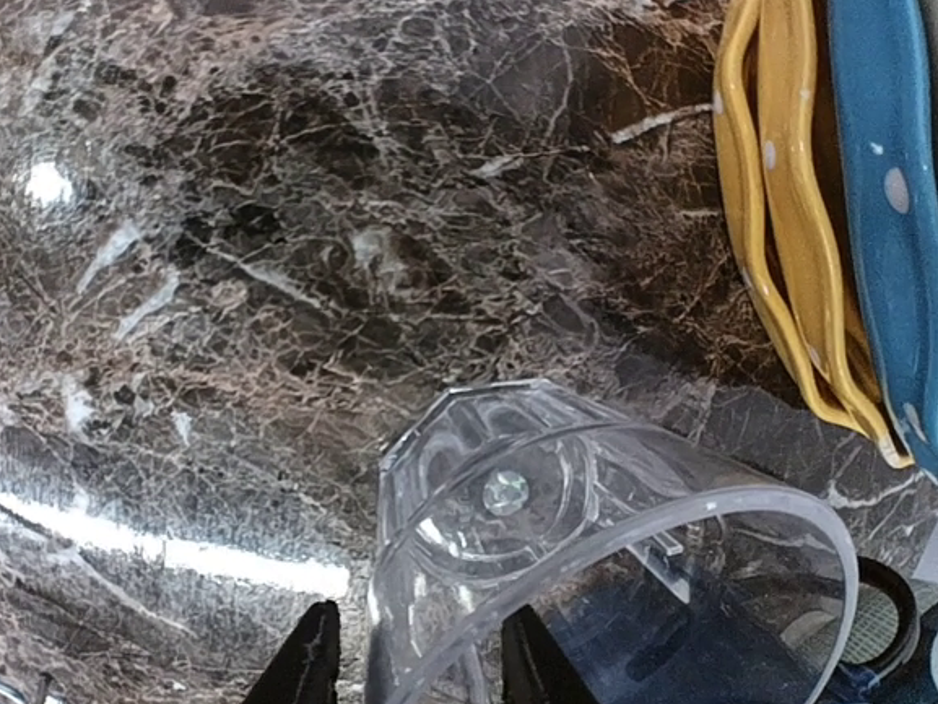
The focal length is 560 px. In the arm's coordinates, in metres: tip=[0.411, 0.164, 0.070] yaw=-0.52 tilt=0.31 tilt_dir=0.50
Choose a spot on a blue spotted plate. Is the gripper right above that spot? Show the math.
Blue spotted plate: pixel (868, 96)
Spot straight below the gripper: (389, 509)
Gap right in the image ≈ 0.081 m
Gap up in the image ≈ 0.100 m
Image right, in the arm's axes = (cos(yaw), sin(yaw)) = (cos(-0.52), sin(-0.52)) = (0.868, -0.497)
Image up, in the arm's axes = (-sin(yaw), cos(yaw)) = (0.497, 0.868)
Move = gap right * image right + gap up * image up = 0.081 * (0.868, -0.497) + 0.100 * (0.497, 0.868) = (0.120, 0.047) m
New position = tip + move = (0.411, 0.164) + (0.120, 0.047) = (0.531, 0.211) m
Distance to move = sqrt(0.120^2 + 0.047^2) = 0.129 m
Lined up (within 0.02 m)? 0.129 >= 0.02, so no
